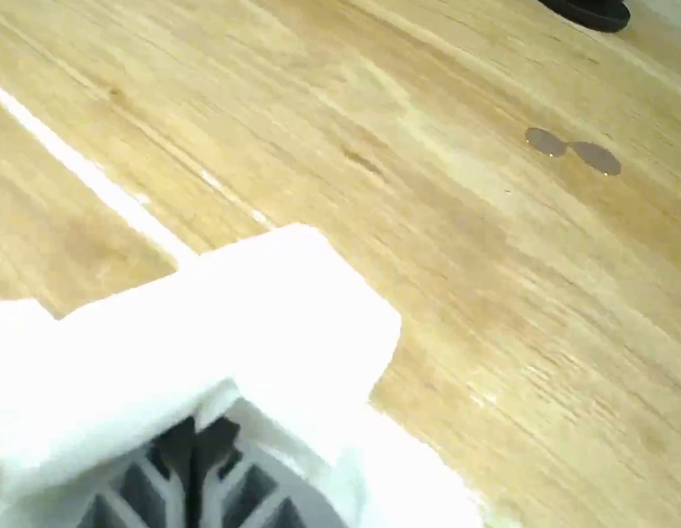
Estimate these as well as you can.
<question>How far away does the point at (175, 65) sit from the point where this was shot, in cm? Round it. Just the number.</question>
<answer>20</answer>
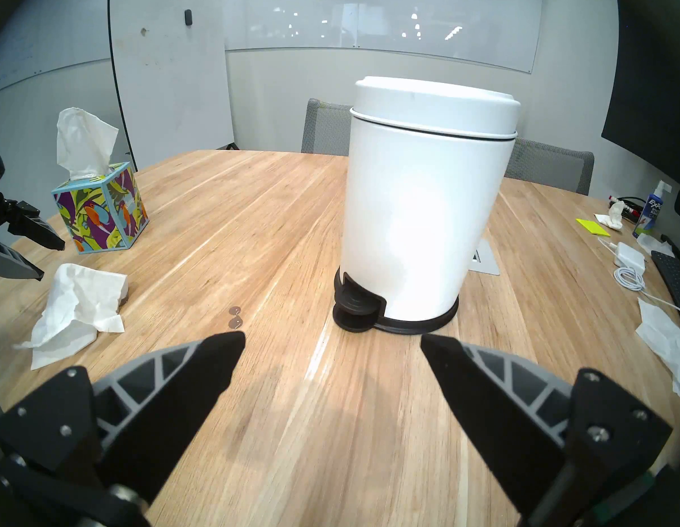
<question>How far away does the point at (286, 337) sit from the point where this was shot, in cm? Round it. Just the number.</question>
<answer>33</answer>
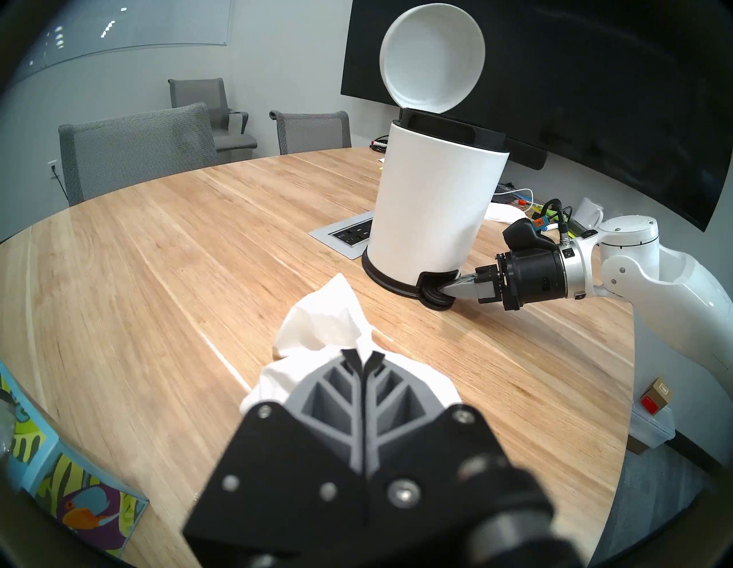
<question>How far away does the point at (277, 80) sit from the point where this was shot, in cm? Round it. Just the number.</question>
<answer>174</answer>
